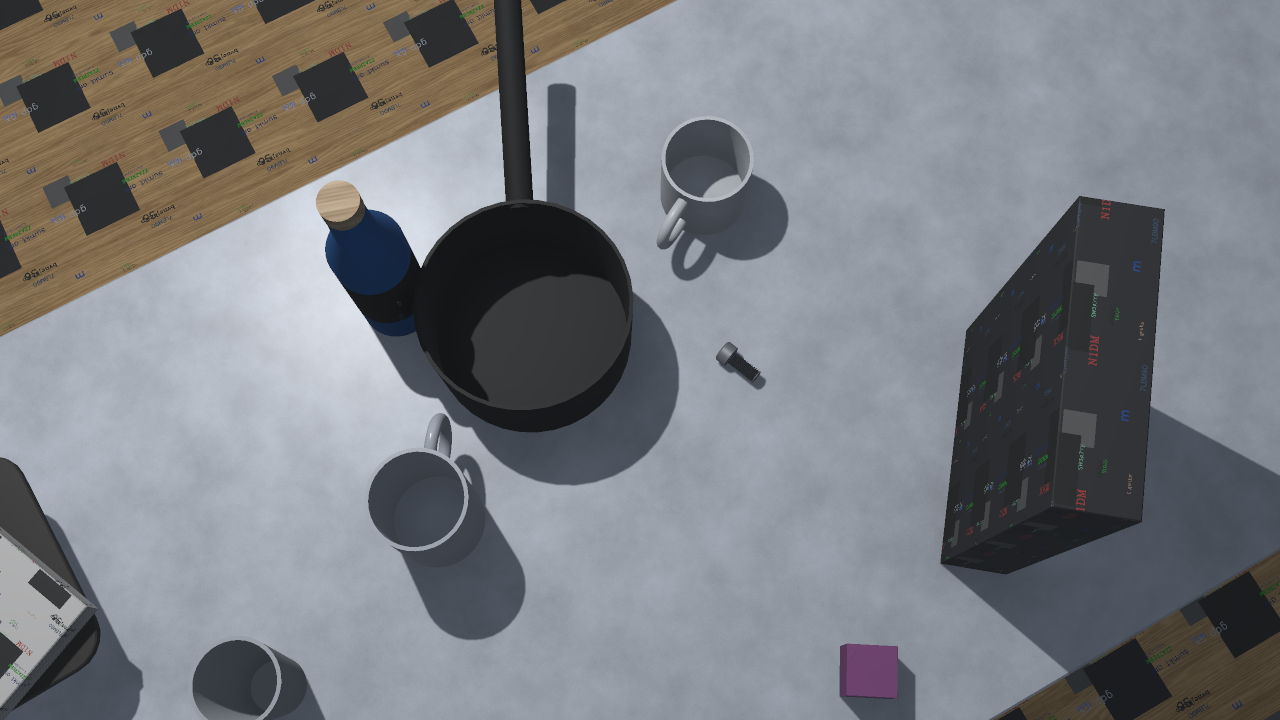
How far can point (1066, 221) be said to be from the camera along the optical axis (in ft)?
2.80

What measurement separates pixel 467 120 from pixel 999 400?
1.706ft

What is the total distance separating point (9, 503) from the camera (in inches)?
39.73

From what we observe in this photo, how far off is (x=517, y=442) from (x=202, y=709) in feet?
1.04

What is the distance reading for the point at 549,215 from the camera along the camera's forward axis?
42.18 inches

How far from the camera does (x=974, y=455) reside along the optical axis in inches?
39.83

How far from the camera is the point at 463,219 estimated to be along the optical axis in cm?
104.9

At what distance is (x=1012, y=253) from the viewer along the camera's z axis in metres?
1.14

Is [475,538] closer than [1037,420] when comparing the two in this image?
No

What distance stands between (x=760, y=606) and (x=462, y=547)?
241 mm

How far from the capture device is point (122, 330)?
3.692 ft

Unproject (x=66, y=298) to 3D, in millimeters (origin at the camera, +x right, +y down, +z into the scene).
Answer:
(-762, -82, 1778)

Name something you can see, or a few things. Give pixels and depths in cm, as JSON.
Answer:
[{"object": "pot", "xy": [524, 288], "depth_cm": 113.0}, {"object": "bolt", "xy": [736, 361], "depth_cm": 110.3}]

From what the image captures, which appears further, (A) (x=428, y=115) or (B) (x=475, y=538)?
(A) (x=428, y=115)

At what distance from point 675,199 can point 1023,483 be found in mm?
386

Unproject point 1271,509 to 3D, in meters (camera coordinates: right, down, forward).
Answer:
(0.512, 0.121, 1.085)

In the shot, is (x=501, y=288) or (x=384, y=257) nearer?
(x=384, y=257)

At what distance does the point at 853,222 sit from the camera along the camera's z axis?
1.15 meters
